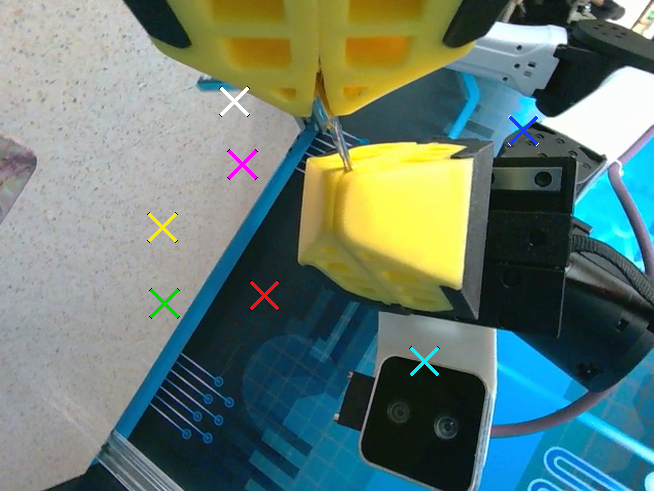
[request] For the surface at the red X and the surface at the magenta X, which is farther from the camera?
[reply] The surface at the red X
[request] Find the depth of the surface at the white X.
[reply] 54.1 cm
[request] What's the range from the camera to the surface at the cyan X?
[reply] 15.9 cm
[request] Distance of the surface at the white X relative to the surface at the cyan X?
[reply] 47.9 cm
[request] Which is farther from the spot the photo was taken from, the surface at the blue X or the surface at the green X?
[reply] The surface at the green X
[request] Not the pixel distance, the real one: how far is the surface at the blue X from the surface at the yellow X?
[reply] 45.2 cm
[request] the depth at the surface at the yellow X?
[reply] 54.3 cm
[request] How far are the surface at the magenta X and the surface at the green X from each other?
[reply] 25.3 cm
